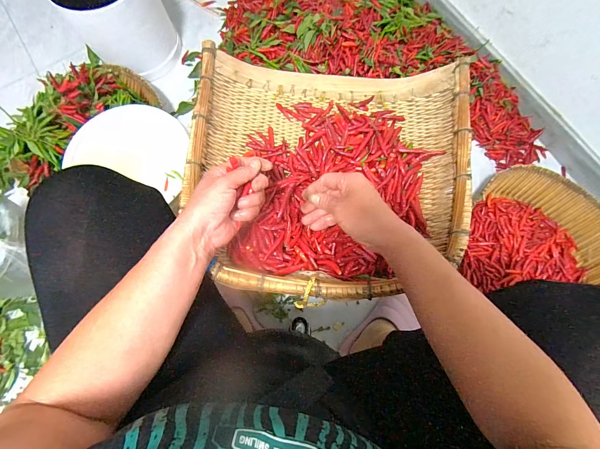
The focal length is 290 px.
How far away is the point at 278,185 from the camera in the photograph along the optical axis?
473 mm

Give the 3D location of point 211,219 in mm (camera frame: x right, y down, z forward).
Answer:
(-101, -6, 335)

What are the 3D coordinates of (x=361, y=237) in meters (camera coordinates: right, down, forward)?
(0.070, 0.015, 0.333)

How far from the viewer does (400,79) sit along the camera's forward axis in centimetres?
54.2

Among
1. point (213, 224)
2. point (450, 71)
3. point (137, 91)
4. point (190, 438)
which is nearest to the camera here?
point (190, 438)

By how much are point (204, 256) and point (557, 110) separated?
1.023 metres

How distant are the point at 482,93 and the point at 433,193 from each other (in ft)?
1.839

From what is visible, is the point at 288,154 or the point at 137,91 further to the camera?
the point at 137,91

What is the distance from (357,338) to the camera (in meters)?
0.651

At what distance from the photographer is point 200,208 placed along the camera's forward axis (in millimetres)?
330

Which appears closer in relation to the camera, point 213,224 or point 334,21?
point 213,224

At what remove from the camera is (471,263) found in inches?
27.74

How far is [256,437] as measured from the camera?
0.650ft

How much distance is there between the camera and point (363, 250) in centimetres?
43.6

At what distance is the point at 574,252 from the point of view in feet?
2.393

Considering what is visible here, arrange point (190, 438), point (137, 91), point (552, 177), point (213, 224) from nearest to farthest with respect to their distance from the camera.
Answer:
point (190, 438) < point (213, 224) < point (552, 177) < point (137, 91)

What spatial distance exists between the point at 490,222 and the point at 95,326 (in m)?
0.813

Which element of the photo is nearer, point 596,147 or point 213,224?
point 213,224

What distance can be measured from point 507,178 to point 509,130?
178 millimetres

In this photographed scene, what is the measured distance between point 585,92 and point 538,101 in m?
0.104

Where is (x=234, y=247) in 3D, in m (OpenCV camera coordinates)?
(-0.098, 0.035, 0.441)

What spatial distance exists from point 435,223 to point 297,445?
0.343m

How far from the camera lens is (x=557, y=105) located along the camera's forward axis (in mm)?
827
